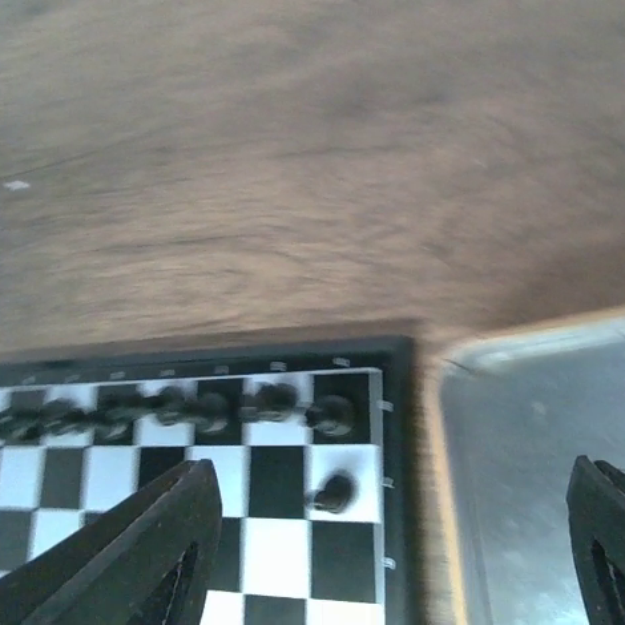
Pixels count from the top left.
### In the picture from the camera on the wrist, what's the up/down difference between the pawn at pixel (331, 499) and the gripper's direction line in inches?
4 in down

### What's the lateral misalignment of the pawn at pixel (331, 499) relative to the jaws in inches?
1 in left

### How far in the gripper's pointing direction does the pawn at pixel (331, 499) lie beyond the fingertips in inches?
4 in

